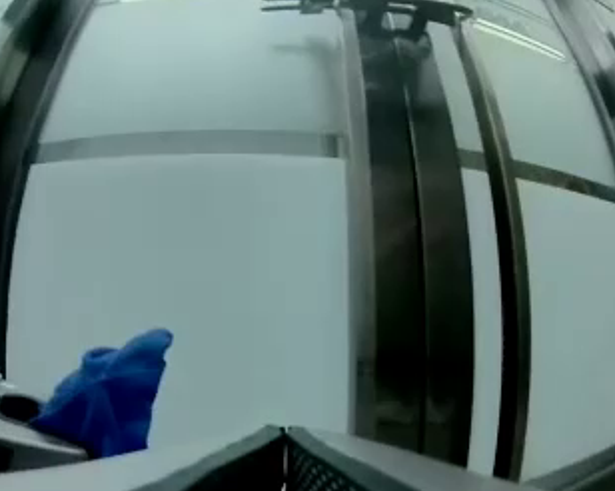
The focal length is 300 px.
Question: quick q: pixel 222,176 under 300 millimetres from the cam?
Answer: nope

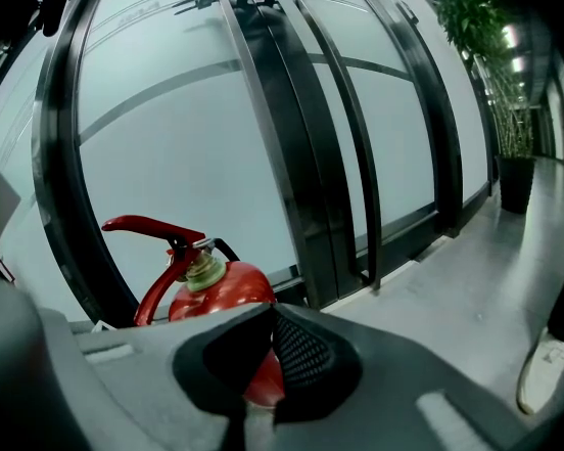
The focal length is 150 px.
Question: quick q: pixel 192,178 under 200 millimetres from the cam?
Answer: nope

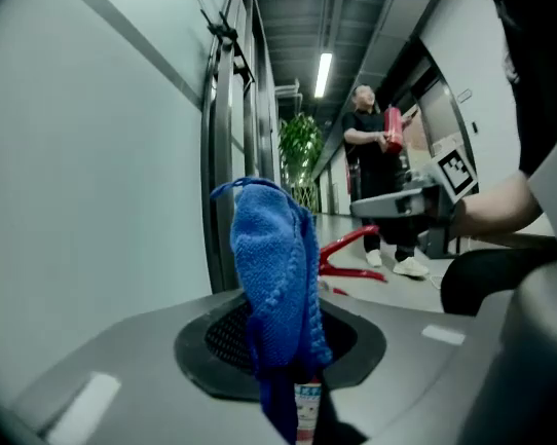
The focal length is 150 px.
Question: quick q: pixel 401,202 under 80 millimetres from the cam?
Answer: nope

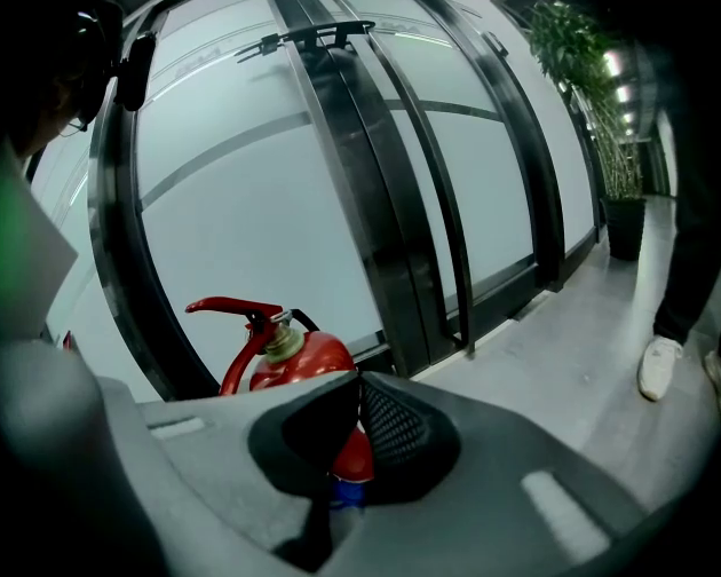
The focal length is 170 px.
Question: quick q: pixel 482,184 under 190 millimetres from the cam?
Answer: nope

